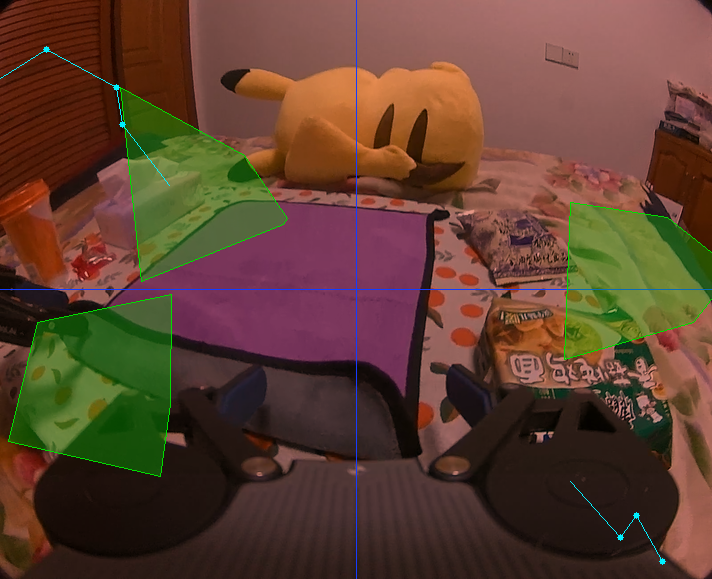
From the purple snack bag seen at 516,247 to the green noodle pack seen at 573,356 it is 7 in.
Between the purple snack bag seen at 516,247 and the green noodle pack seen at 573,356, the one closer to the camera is the green noodle pack.
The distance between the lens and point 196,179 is 18 in.
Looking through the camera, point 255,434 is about 7 in away.
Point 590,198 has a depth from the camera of 23 in.
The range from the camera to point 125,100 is 27 in.
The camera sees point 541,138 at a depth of 51 in.
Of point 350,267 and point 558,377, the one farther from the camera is point 350,267.
